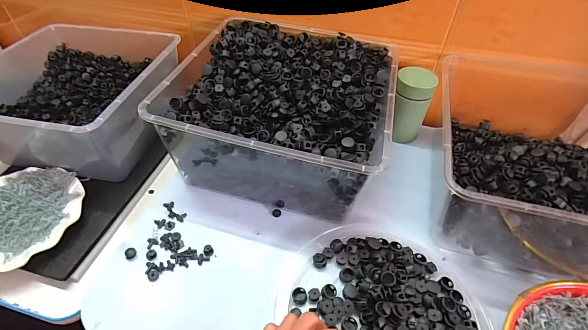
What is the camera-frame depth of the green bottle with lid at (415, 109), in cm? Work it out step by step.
Edges: (416, 66), (409, 142)
Actual span across the line of sight ≈ 13.0 cm
Span in pixels = √((416 - 409)² + (142 - 66)²) = 76 px
Focal length ≈ 330 px
Distance = focal length × actual span / span in pixels = 330 × 13.0 / 76 = 56.4 cm
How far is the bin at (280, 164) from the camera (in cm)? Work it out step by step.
Edges: (139, 104), (391, 145)
Actual span across the line of sight ≈ 38.5 cm
Span in pixels = √((391 - 139)² + (145 - 104)²) = 255 px
Distance = focal length × actual span / span in pixels = 330 × 38.5 / 255 = 49.8 cm
